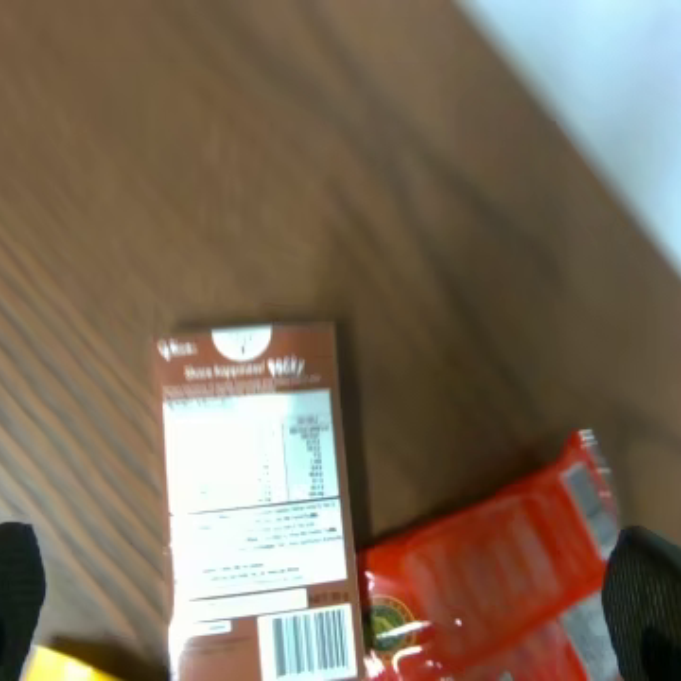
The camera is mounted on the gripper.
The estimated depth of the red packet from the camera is 27.1 cm.
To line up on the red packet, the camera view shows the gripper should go down.
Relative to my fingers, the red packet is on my right.
